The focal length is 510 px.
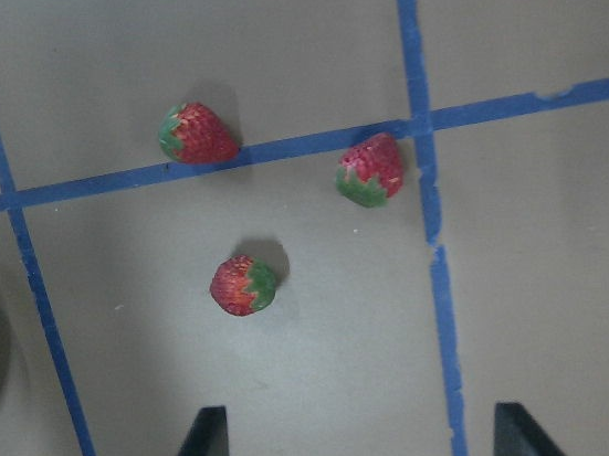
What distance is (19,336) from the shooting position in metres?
0.325

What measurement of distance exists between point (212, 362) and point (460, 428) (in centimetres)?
14.8

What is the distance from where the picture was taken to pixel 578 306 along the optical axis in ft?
0.855

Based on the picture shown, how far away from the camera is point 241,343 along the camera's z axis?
0.299 m

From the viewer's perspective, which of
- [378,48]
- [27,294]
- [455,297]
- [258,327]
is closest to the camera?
[378,48]

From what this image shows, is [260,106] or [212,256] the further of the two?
[212,256]

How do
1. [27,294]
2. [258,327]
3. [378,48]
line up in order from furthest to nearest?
[27,294] > [258,327] > [378,48]

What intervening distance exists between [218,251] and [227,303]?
0.036 metres

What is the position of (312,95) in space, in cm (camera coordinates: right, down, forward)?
(0.4, -6.7, 26.1)

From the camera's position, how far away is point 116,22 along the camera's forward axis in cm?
27.1

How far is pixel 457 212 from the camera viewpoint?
26.1cm

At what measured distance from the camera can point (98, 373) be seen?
12.64 inches

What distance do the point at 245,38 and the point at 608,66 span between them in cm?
17.3

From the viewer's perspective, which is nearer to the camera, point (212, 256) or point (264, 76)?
point (264, 76)

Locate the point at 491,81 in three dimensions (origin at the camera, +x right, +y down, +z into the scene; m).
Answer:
(0.089, -0.070, 0.245)

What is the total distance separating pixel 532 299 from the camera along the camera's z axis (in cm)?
26.4

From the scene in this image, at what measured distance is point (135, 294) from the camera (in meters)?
0.305

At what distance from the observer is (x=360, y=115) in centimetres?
25.9

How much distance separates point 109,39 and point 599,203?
26.3 centimetres

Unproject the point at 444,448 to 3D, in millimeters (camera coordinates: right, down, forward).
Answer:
(81, 128, 291)

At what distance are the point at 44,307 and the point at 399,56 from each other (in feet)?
0.830

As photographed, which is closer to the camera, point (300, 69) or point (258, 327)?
point (300, 69)

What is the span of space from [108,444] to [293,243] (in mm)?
186
